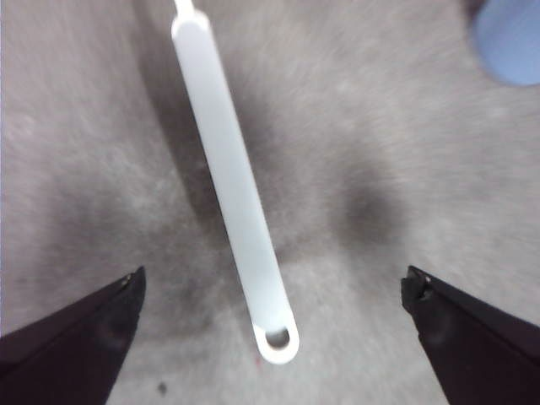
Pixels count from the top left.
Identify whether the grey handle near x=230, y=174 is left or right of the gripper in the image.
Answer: Left.
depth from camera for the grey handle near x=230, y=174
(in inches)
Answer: 7.1in.
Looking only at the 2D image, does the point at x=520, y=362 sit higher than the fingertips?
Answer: No.
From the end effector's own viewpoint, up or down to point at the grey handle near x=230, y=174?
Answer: Up.
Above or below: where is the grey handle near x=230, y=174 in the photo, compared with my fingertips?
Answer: Above.
